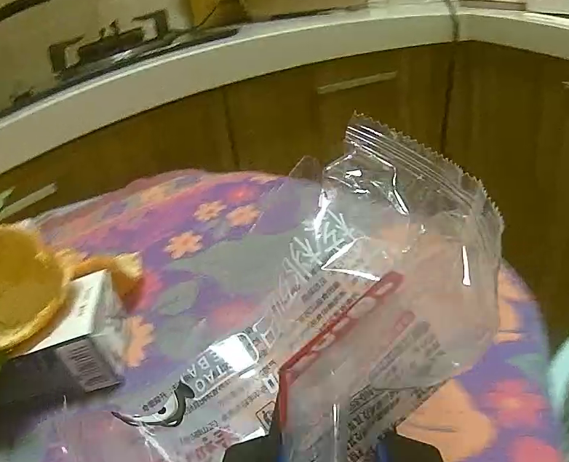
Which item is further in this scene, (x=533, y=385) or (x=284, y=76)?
(x=284, y=76)

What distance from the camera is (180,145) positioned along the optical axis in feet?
1.784

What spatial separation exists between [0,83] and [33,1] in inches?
13.75

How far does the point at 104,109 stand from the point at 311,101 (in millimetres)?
278

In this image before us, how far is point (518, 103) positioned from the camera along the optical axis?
656mm

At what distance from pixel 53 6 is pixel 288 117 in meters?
0.695

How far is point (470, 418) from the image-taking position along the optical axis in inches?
6.29

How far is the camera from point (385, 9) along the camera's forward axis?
749 millimetres

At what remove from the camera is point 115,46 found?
690 mm

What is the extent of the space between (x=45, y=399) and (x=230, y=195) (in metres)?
0.220

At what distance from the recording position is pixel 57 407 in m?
0.211

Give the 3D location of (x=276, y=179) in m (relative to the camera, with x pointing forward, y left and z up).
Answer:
(0.382, 0.007, 0.044)

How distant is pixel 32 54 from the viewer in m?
0.856

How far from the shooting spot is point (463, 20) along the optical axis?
0.671m

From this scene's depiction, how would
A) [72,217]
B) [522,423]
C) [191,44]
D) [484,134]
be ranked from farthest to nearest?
[484,134], [191,44], [72,217], [522,423]

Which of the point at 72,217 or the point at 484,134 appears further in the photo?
the point at 484,134

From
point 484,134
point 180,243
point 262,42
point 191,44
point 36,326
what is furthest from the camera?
point 484,134

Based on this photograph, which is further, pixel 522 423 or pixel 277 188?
pixel 277 188

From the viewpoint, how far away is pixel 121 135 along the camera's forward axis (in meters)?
0.500

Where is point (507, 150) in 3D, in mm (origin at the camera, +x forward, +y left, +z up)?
(715, -385, 154)

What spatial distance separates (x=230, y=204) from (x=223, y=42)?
0.905 ft

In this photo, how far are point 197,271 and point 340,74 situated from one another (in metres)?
0.428

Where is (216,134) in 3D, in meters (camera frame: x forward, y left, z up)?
(0.564, 0.088, 0.124)
